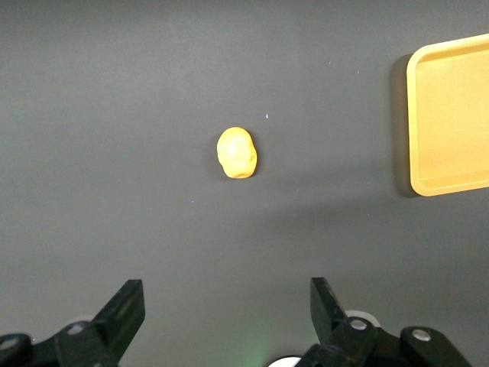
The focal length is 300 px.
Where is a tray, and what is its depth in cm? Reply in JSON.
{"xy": [447, 72], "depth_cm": 51.6}
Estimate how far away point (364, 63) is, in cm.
51.7
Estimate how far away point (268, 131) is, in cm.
55.1
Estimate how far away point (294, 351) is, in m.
0.672
